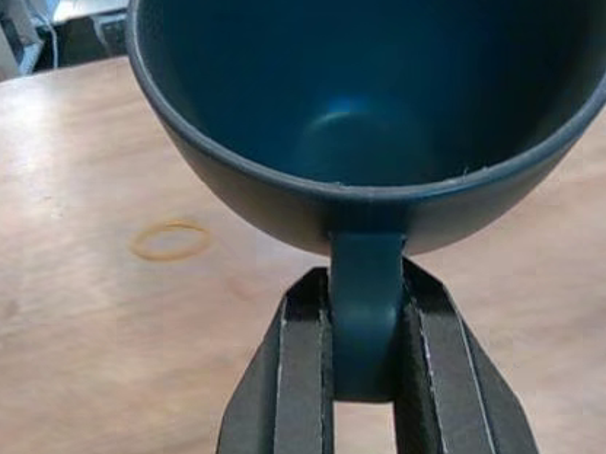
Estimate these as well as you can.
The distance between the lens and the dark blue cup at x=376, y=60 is fifteen centimetres.
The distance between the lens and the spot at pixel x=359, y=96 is sixteen centimetres.
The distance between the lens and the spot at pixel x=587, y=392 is twenty-one centimetres.
